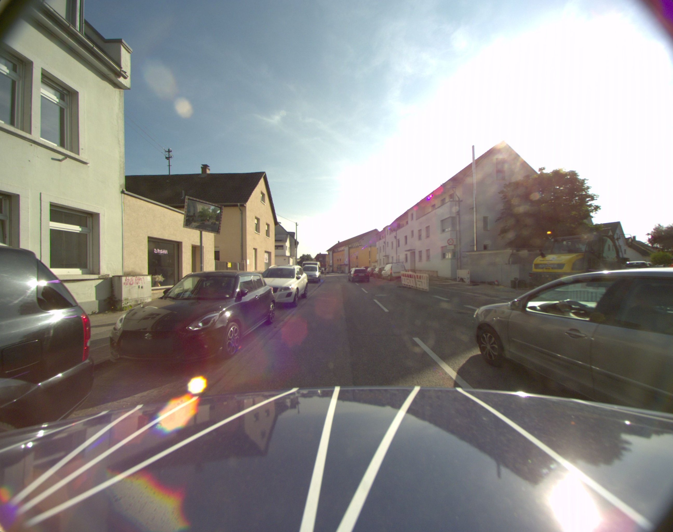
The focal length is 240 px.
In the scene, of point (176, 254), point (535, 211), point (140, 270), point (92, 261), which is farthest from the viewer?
point (535, 211)

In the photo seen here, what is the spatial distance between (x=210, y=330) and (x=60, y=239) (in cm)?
785

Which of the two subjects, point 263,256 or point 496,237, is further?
point 496,237

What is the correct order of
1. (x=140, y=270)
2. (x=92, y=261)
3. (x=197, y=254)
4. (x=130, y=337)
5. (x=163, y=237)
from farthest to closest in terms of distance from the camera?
(x=197, y=254)
(x=163, y=237)
(x=140, y=270)
(x=92, y=261)
(x=130, y=337)

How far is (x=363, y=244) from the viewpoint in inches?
2700

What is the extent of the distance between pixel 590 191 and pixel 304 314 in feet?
80.1

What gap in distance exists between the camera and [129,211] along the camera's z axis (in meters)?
8.12

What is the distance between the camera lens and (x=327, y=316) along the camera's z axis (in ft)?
26.7

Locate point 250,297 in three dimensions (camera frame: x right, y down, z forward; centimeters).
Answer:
(-204, 66, 555)

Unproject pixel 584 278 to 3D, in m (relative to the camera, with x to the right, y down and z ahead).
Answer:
(9.13, 0.38, 8.74)

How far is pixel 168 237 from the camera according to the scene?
9890 millimetres

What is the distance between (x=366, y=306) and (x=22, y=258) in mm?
9956

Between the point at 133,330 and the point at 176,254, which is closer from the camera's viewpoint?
the point at 133,330

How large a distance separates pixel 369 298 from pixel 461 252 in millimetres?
14509

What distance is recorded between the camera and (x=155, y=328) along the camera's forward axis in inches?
140

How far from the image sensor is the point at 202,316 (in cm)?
391

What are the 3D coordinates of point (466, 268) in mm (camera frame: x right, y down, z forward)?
(10857, 33, 20002)

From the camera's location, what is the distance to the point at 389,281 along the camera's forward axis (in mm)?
24829

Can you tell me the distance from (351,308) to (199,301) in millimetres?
5793

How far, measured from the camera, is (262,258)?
21.2 meters

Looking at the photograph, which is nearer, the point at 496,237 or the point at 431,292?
the point at 431,292

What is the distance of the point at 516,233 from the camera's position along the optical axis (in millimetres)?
20753

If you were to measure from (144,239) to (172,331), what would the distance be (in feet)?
24.0
